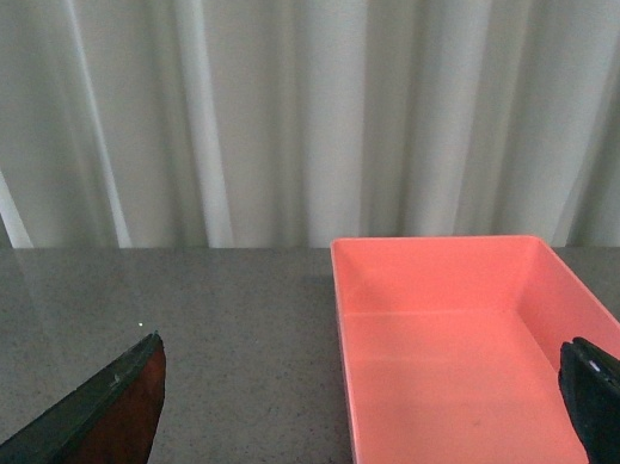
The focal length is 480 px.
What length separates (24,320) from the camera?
580 millimetres

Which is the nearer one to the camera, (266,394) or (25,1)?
(266,394)

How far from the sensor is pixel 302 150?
682 mm

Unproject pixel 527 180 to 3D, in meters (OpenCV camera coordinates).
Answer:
(0.319, -0.075, 0.693)

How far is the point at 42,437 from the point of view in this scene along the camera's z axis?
0.229ft

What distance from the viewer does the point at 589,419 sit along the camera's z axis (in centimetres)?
8.8

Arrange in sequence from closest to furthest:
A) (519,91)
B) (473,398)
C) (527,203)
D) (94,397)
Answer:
(94,397) → (473,398) → (519,91) → (527,203)

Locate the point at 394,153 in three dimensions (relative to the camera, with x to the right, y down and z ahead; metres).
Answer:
(0.123, -0.114, 0.691)

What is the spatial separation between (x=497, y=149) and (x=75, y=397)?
689 mm

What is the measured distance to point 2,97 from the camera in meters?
0.619

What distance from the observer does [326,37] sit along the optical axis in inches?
23.28

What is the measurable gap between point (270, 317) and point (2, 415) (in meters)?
0.285

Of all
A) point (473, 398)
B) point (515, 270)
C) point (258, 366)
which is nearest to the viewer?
point (473, 398)

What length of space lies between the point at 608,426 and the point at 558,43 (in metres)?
0.638

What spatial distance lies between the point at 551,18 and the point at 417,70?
172 mm

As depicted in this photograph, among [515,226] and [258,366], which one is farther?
[515,226]

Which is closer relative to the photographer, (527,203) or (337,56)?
(337,56)

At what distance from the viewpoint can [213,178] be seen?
26.76 inches

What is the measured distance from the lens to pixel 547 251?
52.8 centimetres

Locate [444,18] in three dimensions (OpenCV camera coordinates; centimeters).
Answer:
(16.6, -26.3, 58.5)

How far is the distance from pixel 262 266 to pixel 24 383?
0.317 m

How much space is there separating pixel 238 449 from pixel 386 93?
47.4cm

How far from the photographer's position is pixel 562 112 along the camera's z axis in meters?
0.631
